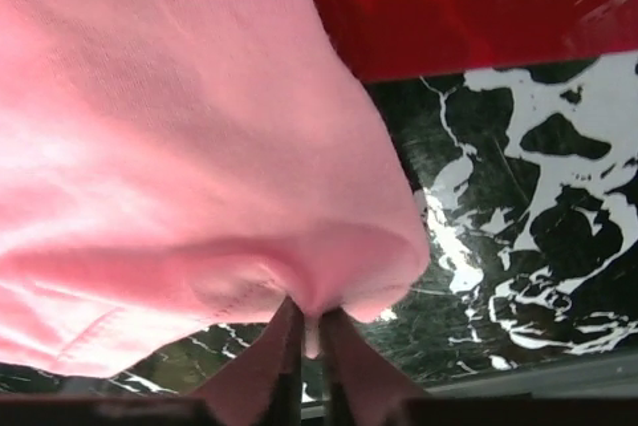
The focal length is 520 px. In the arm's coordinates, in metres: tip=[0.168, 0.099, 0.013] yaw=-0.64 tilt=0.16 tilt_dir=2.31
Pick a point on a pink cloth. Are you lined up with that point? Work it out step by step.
Pink cloth: pixel (139, 151)
Spot straight below the gripper: (310, 310)
Offset right in the picture ≈ -0.038 m
Offset up in the picture ≈ 0.051 m
Picture right, in the arm's axes = (cos(yaw), sin(yaw)) = (cos(-0.64), sin(-0.64)) = (0.802, -0.597)
Picture up, in the arm's axes = (-sin(yaw), cos(yaw)) = (0.597, 0.802)
Move = offset right × picture right + offset up × picture up = -0.038 × (0.802, -0.597) + 0.051 × (0.597, 0.802) = (0.000, 0.064) m
Goal = tip + move = (0.168, 0.099) + (0.000, 0.064) = (0.168, 0.163) m
Distance to move = √(0.000² + 0.064²) = 0.064 m
Lined up (within 0.02 m)? 0.064 ≥ 0.02, so no
